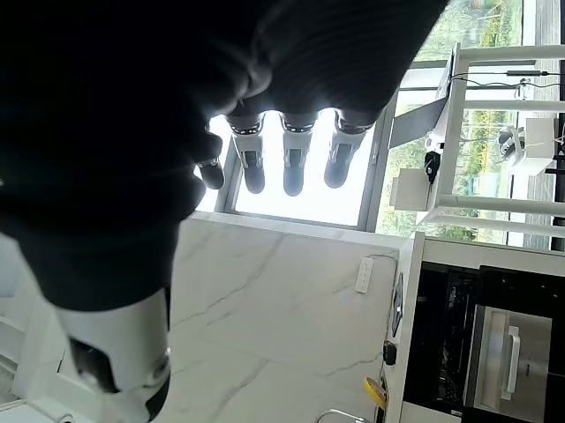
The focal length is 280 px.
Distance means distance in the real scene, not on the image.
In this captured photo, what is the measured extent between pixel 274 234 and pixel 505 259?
3.744 feet

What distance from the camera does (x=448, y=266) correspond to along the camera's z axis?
1.046 m

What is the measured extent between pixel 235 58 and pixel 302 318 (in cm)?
170.2

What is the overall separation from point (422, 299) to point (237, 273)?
1105 millimetres

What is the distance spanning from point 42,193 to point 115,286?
0.93 inches

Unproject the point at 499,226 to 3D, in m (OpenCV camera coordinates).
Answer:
(1.071, -0.006, 1.317)

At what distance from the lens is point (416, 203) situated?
122.4cm

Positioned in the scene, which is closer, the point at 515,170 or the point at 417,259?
the point at 417,259

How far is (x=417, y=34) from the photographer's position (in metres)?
0.072

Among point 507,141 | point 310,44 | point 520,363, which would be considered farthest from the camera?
point 507,141

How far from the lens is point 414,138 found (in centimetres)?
139.0

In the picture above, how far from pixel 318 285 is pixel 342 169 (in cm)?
157.1

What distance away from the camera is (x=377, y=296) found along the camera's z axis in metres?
1.538

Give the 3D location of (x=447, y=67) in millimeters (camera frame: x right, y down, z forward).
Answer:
(737, -675, 1170)

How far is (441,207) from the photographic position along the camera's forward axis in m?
1.054

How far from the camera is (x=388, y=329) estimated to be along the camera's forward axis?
1.388m

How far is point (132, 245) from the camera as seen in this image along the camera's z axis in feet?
0.200

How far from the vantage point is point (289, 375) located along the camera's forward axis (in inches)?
63.36

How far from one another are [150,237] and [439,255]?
3.948 feet

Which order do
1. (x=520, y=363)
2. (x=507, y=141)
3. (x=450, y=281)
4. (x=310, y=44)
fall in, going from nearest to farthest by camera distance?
(x=310, y=44)
(x=520, y=363)
(x=450, y=281)
(x=507, y=141)

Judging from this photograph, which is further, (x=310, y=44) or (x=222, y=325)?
(x=222, y=325)

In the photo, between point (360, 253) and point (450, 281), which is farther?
point (360, 253)

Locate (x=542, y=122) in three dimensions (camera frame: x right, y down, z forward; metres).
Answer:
(1.382, -0.536, 1.408)
